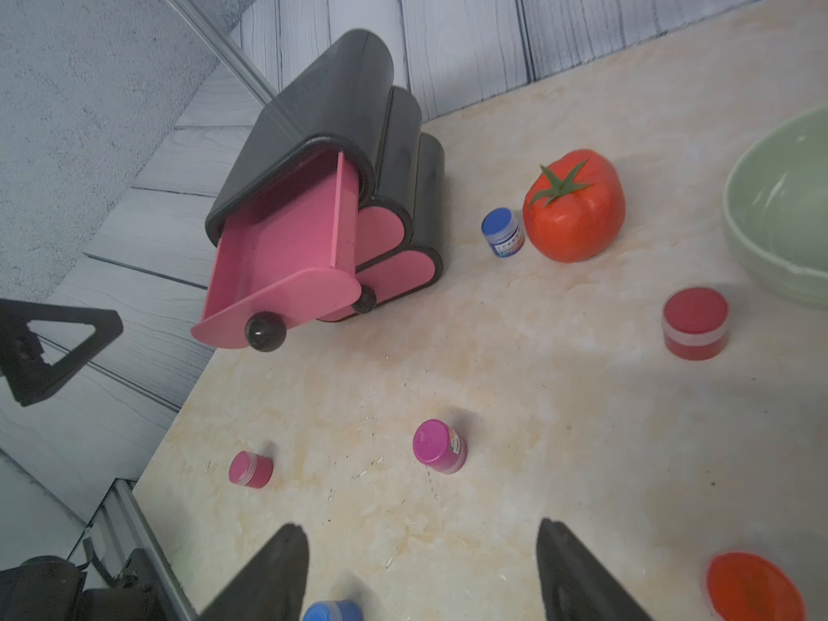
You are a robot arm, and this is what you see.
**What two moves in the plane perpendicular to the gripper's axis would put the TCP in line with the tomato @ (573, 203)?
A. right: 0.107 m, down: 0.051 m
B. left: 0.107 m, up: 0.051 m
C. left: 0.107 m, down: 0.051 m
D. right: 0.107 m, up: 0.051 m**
D

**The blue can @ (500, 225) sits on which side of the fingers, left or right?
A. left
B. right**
B

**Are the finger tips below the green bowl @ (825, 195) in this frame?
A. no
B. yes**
B

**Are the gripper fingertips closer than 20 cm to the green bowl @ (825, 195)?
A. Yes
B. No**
B

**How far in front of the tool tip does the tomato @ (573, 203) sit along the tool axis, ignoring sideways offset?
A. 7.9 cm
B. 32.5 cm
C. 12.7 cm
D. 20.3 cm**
D

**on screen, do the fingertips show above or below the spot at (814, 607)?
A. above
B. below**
A

